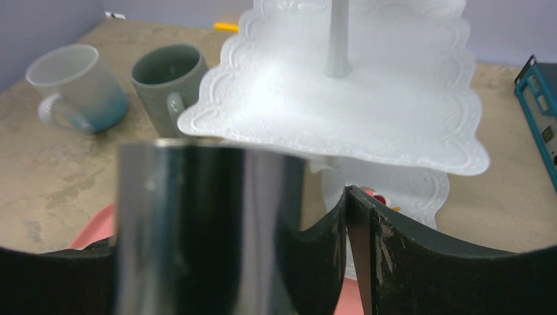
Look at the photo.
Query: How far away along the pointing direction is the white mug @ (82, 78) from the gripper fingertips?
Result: 213 mm
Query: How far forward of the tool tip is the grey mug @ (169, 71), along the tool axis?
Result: 262 mm
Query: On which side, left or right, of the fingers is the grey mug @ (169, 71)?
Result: left
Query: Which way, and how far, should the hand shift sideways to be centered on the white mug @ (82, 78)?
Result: left by 243 mm
